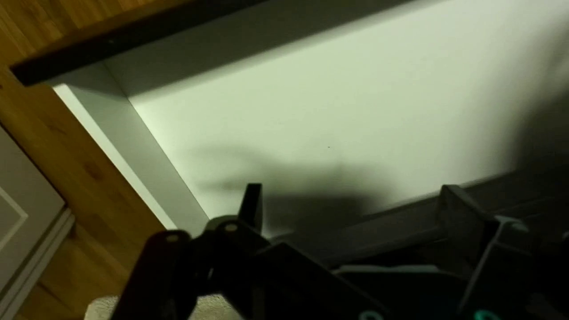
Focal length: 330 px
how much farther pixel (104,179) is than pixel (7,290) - 0.29 m
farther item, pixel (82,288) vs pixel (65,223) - pixel (82,288)
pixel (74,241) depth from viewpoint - 1.88 m
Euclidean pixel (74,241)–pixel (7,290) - 0.52 m
